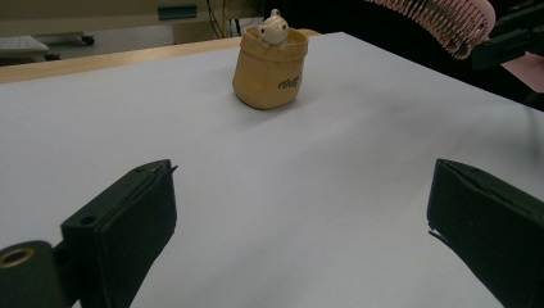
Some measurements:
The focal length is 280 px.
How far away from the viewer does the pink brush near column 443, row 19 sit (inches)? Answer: 9.5 inches
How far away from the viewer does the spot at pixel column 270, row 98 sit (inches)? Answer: 12.5 inches
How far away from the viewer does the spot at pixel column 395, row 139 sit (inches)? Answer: 12.9 inches
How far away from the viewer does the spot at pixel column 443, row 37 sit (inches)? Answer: 9.9 inches
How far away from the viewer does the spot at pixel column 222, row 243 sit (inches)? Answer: 7.5 inches
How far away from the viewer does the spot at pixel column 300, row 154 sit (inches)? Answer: 11.0 inches
